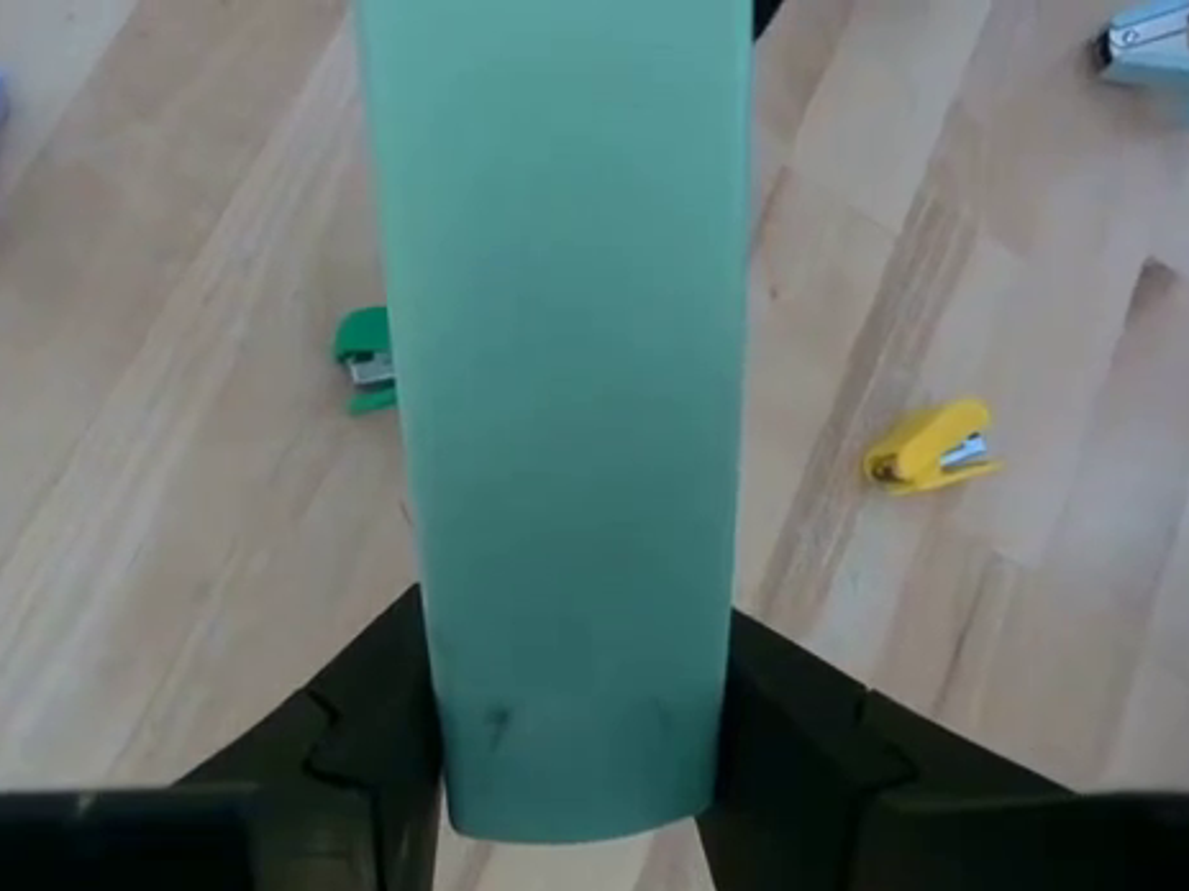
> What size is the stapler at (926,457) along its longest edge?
3.7 cm
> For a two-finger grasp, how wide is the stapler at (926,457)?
2.3 cm
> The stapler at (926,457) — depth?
24.9 cm
